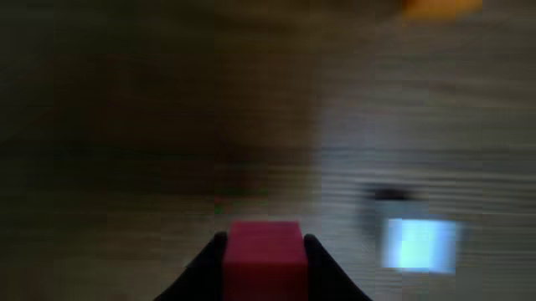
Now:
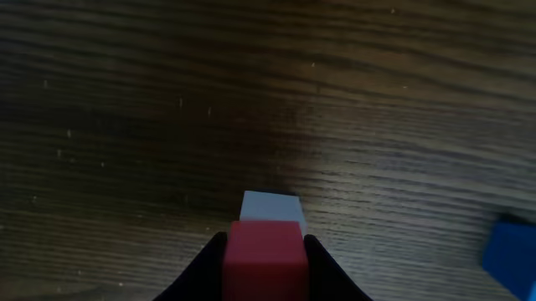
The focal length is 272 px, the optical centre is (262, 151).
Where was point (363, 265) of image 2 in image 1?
[477, 258]
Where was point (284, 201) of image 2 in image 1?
[412, 208]
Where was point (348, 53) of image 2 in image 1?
[459, 81]
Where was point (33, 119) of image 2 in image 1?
[196, 157]
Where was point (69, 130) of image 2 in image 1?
[226, 163]
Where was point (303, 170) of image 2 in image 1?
[424, 180]
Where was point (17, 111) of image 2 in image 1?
[183, 151]
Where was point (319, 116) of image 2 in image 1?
[436, 134]
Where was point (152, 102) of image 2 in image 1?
[297, 134]
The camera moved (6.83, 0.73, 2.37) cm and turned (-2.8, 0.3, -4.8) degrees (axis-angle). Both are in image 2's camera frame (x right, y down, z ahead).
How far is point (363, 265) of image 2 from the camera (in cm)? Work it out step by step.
Same point in image 1: (477, 258)
Lens distortion: small
With the camera's turn undone = (477, 258) rotated by (2.8, -0.3, 4.8) degrees = (462, 260)
Disparity in x = 462 - 363 = 99 px
Pixels from centre = 462 - 262 = 200 px
Depth = (focal length * move right - pixels from centre * move ahead) / disparity = (272 * 6.83 - 200 * 2.37) / 99 = (1857.76 - 474) / 99 = 1383.76 / 99 = 14.0 cm
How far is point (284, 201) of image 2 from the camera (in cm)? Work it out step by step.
Same point in image 1: (412, 208)
Lens distortion: small
With the camera's turn undone = (412, 208) rotated by (2.8, -0.3, 4.8) degrees = (404, 206)
Disparity in x = 404 - 284 = 120 px
Pixels from centre = 404 - 262 = 142 px
Depth = (focal length * move right - pixels from centre * move ahead) / disparity = (272 * 6.83 - 142 * 2.37) / 120 = (1857.76 - 336.54) / 120 = 1521.22 / 120 = 12.7 cm
